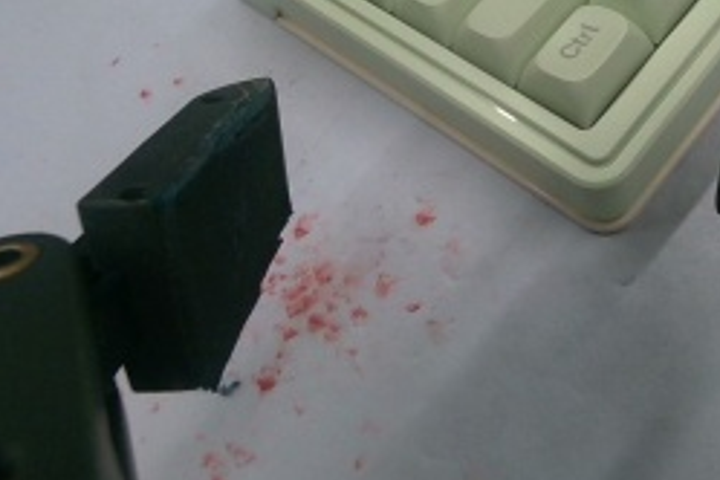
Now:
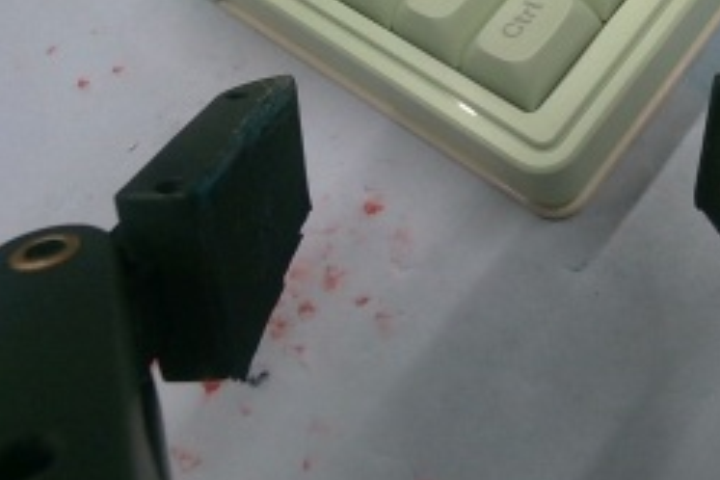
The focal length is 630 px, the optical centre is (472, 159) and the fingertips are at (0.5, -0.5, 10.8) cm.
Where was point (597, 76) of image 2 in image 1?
[649, 97]
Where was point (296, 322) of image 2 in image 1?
[349, 326]
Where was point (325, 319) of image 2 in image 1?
[377, 324]
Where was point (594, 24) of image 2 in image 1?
[647, 47]
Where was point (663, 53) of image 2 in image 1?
[713, 76]
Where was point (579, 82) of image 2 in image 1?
[633, 102]
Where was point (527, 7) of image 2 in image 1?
[584, 30]
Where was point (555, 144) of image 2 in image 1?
[608, 161]
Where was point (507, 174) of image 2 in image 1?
[559, 189]
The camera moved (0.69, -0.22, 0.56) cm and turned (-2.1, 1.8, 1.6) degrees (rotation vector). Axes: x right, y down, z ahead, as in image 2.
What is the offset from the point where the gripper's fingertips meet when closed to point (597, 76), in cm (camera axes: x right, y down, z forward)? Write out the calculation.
Same point in image 1: (649, 97)
Lens distortion: small
Corrected for the turn = (649, 97) rotated by (2.1, -1.8, -1.6) degrees = (626, 70)
Parallax in x = 626 - 597 = 29 px
Pixels from centre = 626 - 472 = 154 px
Depth = (focal length × move right - pixels from centre × move ahead) / parallax = (630 × 0.69 - 154 × 0.56) / 29 = (434.7 - 86.24) / 29 = 348.46 / 29 = 12.0 cm
Right of the camera = (x - centre x) × depth / focal length = (597 - 472) × 12.0 / 630 = 2.4 cm
Down from the camera = (y - centre y) × depth / focal length = (76 - 159) × 12.0 / 630 = -1.6 cm
Offset = (right, down, depth) - fingertips = (2.4, -1.6, 12.0) - (0.5, -0.5, 10.8) = (1.9, -1.1, 1.2) cm
Would closing now pinch that exact spot? no
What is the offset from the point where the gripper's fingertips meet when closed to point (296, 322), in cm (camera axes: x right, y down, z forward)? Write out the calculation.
Same point in image 1: (349, 326)
Lens distortion: small
Corrected for the turn = (349, 326) rotated by (2.1, -1.8, -1.6) degrees = (334, 306)
Parallax in x = 334 - 296 = 38 px
Pixels from centre = 334 - 472 = -138 px
Depth = (focal length × move right - pixels from centre × move ahead) / parallax = (630 × 0.69 - (-138) × 0.56) / 38 = (434.7 - (-77.28)) / 38 = 511.98 / 38 = 13.5 cm
Right of the camera = (x - centre x) × depth / focal length = (296 - 472) × 13.5 / 630 = -3.8 cm
Down from the camera = (y - centre y) × depth / focal length = (322 - 159) × 13.5 / 630 = 3.5 cm
Offset = (right, down, depth) - fingertips = (-3.8, 3.5, 13.5) - (0.5, -0.5, 10.8) = (-4.3, 4.0, 2.7) cm
Would closing now pinch that exact spot? no
